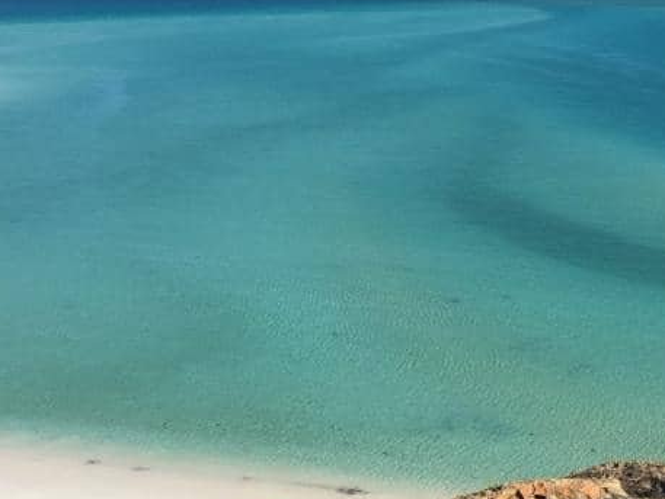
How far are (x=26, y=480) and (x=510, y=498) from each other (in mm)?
11003

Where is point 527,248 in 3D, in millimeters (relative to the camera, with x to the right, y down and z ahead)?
(4449, -34, 26843)

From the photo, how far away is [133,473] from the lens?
17262mm

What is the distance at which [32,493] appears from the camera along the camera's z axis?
16.7 meters

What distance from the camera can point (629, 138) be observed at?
129ft

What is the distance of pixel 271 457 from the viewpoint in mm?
17779

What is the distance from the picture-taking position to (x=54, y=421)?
18943mm

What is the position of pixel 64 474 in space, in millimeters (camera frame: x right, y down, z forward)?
(-3769, 3177, 17260)

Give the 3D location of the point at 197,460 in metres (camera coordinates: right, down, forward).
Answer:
(-1.96, 3.07, 17.71)

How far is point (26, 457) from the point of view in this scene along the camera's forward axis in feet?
58.5

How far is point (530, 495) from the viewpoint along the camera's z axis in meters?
7.71

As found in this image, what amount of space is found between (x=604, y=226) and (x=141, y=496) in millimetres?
15447

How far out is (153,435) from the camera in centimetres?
1849

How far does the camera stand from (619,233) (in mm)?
27729
